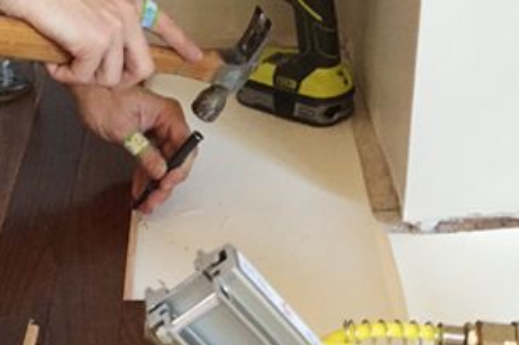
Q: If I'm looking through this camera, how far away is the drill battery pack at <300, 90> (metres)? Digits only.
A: 1.43
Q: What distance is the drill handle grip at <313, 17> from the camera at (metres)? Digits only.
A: 1.41
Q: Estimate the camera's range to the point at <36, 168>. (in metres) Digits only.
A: 1.40
